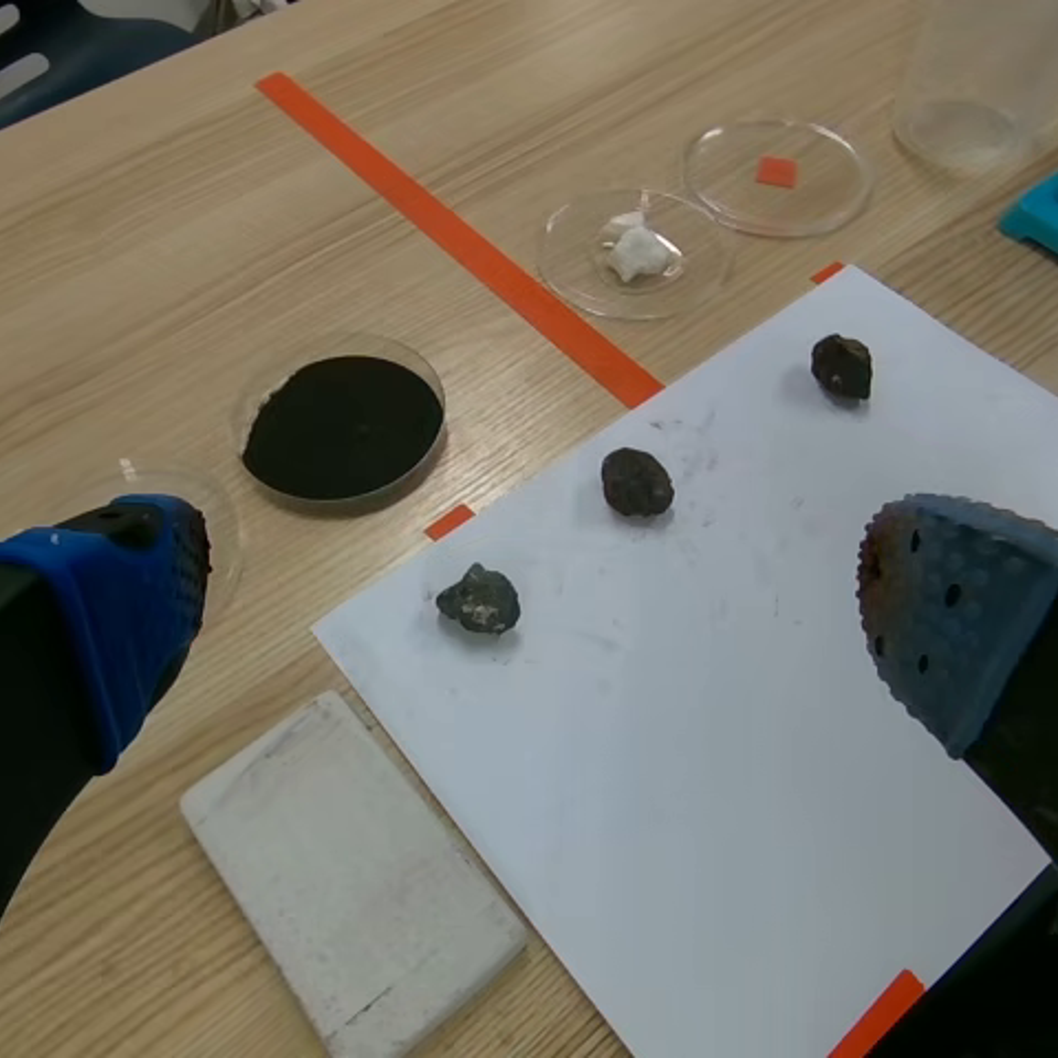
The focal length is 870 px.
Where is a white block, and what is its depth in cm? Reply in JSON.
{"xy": [349, 862], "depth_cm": 25.9}
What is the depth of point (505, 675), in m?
0.30
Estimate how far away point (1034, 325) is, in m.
0.37
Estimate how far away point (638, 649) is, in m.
0.30
